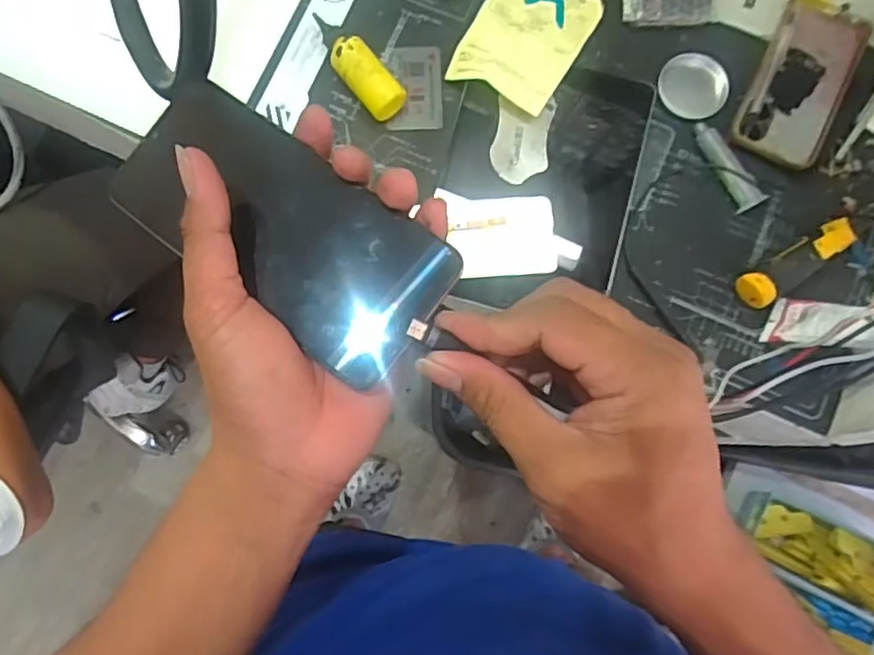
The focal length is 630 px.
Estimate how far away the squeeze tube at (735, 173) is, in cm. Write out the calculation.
Endpoints: (699, 122), (750, 209)
True size: about 9.4 cm
Apparent size = sqrt((750 - 699)^2 + (209 - 122)^2) = 101 px
Depth = focal length * true size / apparent size = 630 * 9.4 / 101 = 58.6 cm
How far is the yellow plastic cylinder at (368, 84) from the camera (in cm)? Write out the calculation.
Endpoints: (336, 40), (397, 113)
True size: about 9.1 cm
Apparent size = sqrt((397 - 336)^2 + (113 - 40)^2) = 95 px
Depth = focal length * true size / apparent size = 630 * 9.1 / 95 = 60.3 cm
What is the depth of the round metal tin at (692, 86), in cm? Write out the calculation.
Endpoints: (656, 86), (729, 86)
True size: about 7.0 cm
Apparent size = 729 - 656 = 73 px
Depth = focal length * true size / apparent size = 630 * 7.0 / 73 = 60.4 cm
